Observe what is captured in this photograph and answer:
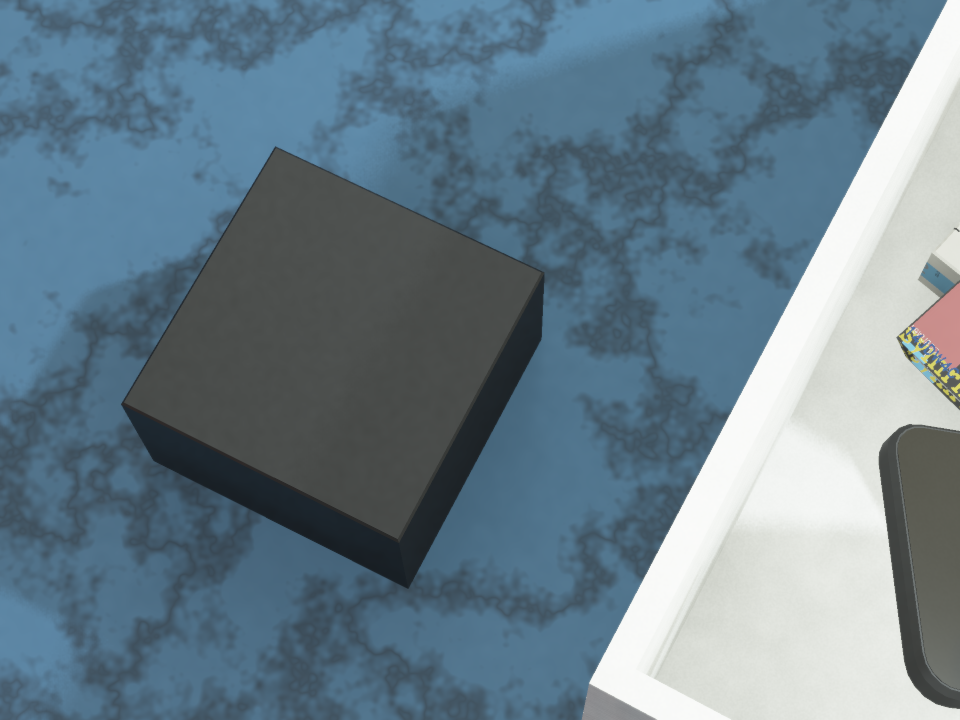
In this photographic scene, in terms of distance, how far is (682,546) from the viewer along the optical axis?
1.541ft

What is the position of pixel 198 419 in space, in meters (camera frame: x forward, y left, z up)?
(0.645, 0.089, -0.019)

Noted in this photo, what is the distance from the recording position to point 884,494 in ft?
1.702

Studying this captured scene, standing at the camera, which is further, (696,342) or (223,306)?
(696,342)

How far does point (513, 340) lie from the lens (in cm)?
66.3

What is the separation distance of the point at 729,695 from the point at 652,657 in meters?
0.149

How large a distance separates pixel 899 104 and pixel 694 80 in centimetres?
25.2

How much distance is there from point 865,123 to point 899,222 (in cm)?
4.2

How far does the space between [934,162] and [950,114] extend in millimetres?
21

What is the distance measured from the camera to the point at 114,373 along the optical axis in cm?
71.9

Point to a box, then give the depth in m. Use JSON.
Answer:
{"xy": [339, 365], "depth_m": 0.650}

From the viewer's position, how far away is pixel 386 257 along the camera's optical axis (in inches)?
26.07

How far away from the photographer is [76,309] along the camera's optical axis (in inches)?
28.63

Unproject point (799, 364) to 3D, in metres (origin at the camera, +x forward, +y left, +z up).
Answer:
(0.524, -0.082, -0.001)

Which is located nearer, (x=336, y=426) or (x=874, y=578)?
(x=336, y=426)

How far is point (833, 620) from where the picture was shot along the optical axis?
2.242 ft

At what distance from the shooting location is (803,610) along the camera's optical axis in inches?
26.95

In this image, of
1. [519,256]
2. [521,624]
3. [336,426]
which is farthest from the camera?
[519,256]
